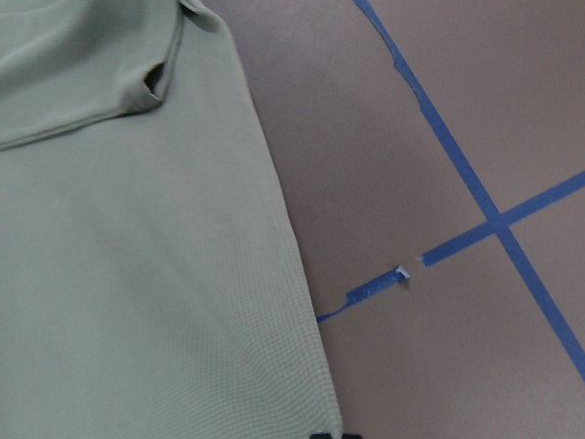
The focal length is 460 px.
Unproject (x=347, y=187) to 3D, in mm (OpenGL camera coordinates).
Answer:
(41, 24, -342)

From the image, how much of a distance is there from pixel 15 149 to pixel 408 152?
324 mm

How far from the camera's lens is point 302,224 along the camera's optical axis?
1.119ft

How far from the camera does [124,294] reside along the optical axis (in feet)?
1.112

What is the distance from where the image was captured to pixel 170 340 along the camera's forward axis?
1.043 feet

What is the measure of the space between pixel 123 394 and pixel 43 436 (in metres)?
0.071

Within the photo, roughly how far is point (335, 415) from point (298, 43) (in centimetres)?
28.2

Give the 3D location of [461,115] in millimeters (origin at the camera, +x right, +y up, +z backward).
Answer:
(125, 77, -338)

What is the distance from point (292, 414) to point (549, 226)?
217 millimetres

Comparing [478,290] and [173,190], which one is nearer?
[478,290]

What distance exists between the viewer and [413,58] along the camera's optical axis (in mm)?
351

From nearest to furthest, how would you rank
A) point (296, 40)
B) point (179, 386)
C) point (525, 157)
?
point (179, 386)
point (525, 157)
point (296, 40)

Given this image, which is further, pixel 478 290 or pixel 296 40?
pixel 296 40

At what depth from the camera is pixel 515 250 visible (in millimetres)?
316

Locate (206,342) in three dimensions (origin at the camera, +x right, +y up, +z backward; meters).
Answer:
(-0.056, -0.081, -0.304)

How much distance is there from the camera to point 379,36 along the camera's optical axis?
35.8cm

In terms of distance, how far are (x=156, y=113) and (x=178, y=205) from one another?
0.088 m

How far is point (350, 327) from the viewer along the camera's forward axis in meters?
0.325

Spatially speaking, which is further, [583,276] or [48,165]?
[48,165]

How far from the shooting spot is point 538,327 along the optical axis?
1.005 ft

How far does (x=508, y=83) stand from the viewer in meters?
0.336

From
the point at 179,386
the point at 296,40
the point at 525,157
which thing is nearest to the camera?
the point at 179,386

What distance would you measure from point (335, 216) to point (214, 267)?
95 millimetres
